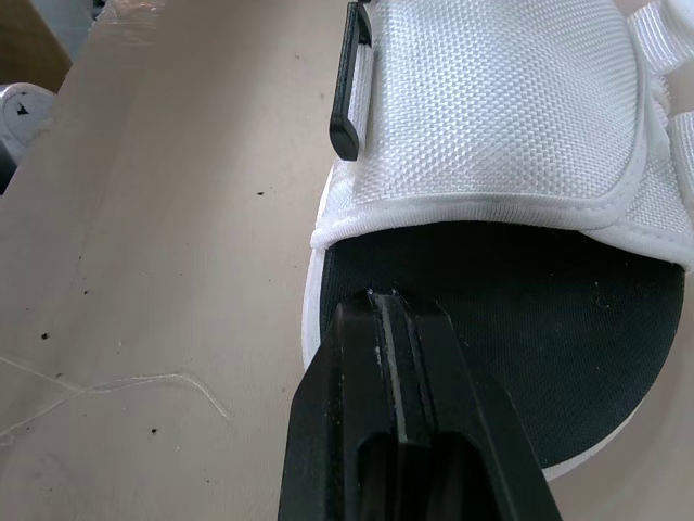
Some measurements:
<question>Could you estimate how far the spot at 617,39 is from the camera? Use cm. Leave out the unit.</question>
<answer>11.5</answer>
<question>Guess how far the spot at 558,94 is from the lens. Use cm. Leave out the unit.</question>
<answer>9.6</answer>
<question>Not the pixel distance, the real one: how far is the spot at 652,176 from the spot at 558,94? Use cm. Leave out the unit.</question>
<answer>3.4</answer>
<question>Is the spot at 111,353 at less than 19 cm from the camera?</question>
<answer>Yep.</answer>
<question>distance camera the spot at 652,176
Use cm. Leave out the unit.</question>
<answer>10.4</answer>
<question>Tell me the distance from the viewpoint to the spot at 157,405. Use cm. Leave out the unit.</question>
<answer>10.7</answer>
